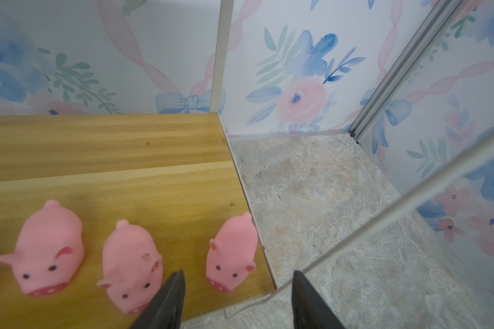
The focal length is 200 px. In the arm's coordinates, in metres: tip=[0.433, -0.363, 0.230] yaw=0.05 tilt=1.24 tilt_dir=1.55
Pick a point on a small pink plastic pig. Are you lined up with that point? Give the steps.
Small pink plastic pig: at (45, 261)
Going straight down, the gripper lands at: (221, 306)
Error right in the picture ≈ -0.103 m
Error up in the picture ≈ 0.012 m
Picture right, in the arm's axes = (cos(yaw), sin(yaw)) = (cos(0.05), sin(0.05)) = (0.999, 0.050)
Picture up, in the arm's axes = (-sin(yaw), cos(yaw)) = (-0.050, 0.999)
Move = error right × picture right + error up × picture up = -0.103 × (0.999, 0.050) + 0.012 × (-0.050, 0.999) = (-0.103, 0.007) m
Target = tip + move = (0.433, -0.363) + (-0.103, 0.007) = (0.330, -0.356) m
Length of the move = √((-0.103)² + 0.007²) = 0.103 m
Lined up (within 0.02 m)? 0.103 ≥ 0.02, so no
